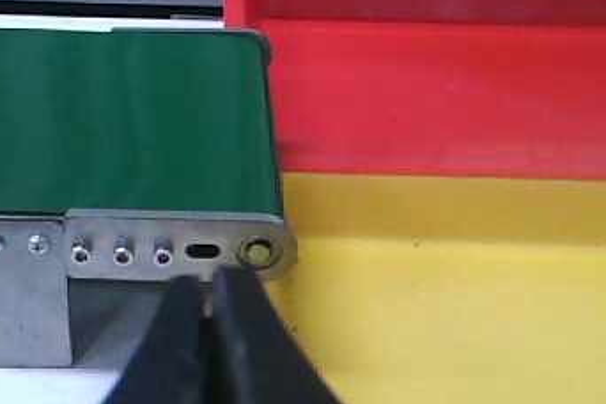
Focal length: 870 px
Question: If you push the red tray at (403,73) toward the centre of the photo, on which side of it are you, right or left?
Answer: right

Question: When the red tray at (403,73) is dragged toward the photo's centre, which side of it trails, right or left?
Answer: right

